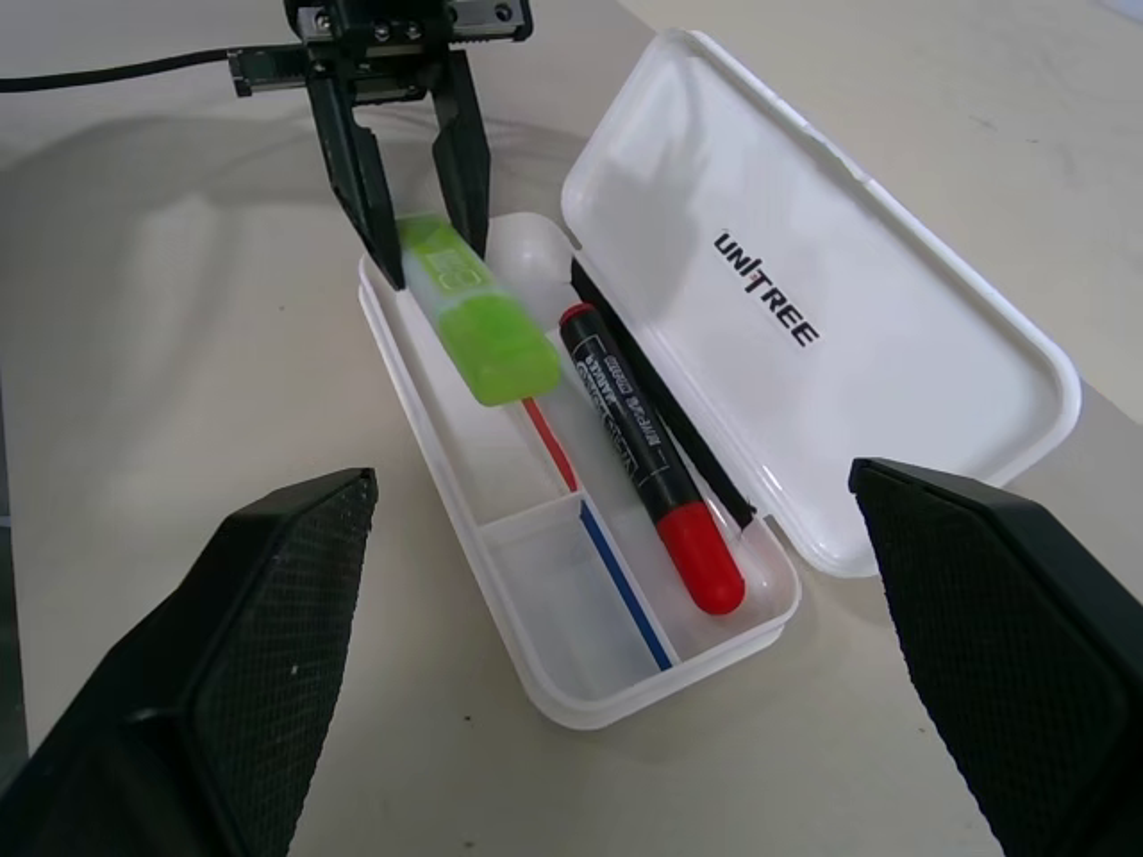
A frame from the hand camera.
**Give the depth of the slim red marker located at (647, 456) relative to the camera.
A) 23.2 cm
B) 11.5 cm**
A

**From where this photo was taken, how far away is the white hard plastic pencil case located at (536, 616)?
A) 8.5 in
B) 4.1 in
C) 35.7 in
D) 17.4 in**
A

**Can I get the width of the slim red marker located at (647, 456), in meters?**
0.017 m

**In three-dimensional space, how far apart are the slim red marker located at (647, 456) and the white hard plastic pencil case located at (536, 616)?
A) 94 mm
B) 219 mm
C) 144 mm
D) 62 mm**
D

